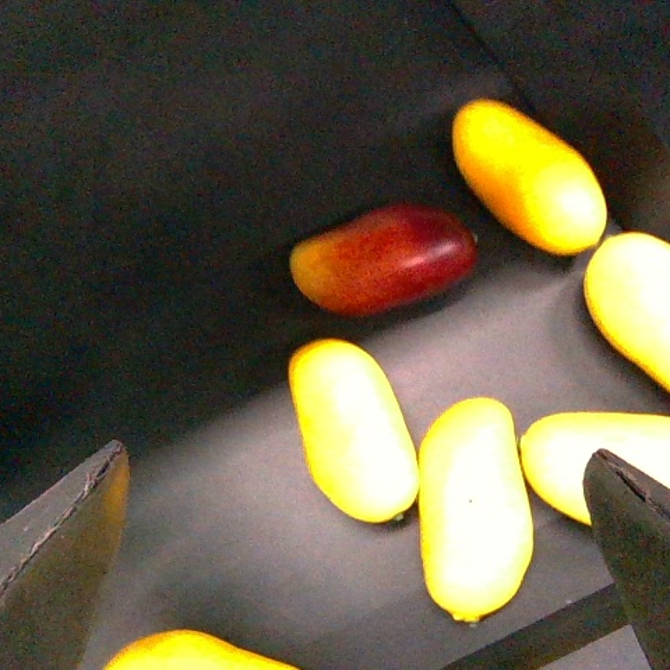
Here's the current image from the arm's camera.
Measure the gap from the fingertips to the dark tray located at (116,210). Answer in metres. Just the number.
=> 0.405
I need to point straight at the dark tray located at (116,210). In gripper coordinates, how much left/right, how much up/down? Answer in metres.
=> 0.166 to the left; 0.062 down
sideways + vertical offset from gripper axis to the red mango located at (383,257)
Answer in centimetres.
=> 3.7 to the right; 6.0 down
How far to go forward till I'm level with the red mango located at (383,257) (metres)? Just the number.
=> 0.255
